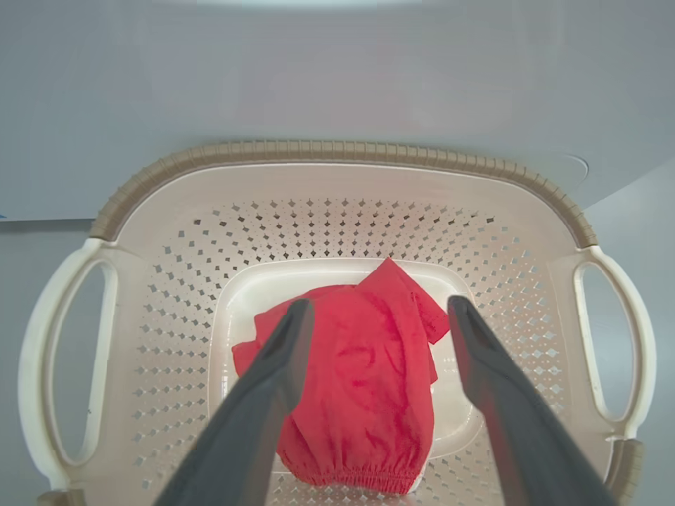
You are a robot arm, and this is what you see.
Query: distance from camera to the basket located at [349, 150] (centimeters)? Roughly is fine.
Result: Its depth is about 18 centimeters.
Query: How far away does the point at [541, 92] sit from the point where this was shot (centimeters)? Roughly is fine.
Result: 15 centimeters.
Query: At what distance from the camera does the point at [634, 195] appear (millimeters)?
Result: That's 358 millimeters.
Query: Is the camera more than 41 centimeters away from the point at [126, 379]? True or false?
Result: False.
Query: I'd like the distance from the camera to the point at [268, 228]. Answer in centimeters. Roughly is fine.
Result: That's 24 centimeters.
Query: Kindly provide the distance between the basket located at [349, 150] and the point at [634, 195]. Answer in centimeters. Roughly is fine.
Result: Looks like 38 centimeters.
